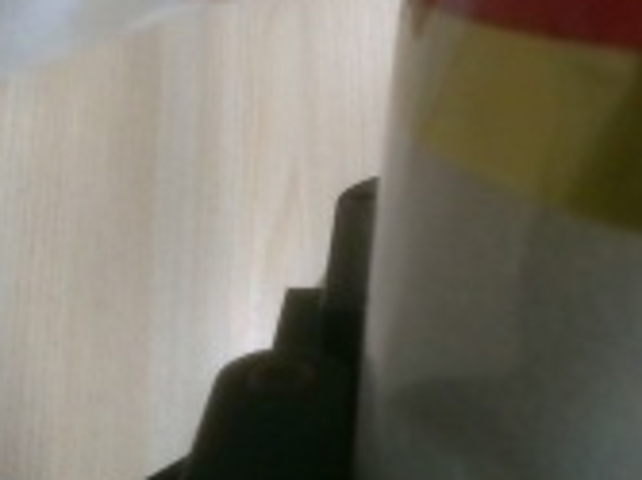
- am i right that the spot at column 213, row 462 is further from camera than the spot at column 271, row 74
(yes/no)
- No.
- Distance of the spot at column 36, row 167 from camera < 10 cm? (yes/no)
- No.
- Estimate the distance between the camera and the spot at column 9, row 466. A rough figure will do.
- 19 cm.
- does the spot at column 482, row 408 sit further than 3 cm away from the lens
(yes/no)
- Yes.
